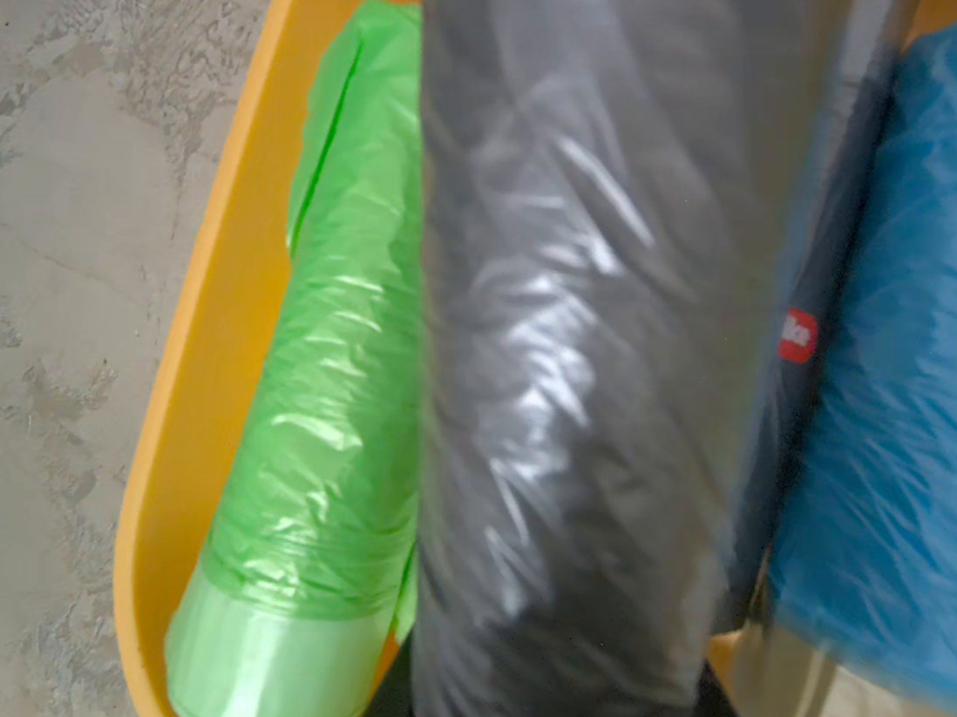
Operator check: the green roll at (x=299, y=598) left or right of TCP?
left
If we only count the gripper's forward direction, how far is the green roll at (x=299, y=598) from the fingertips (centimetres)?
That'd be 2.0 cm.
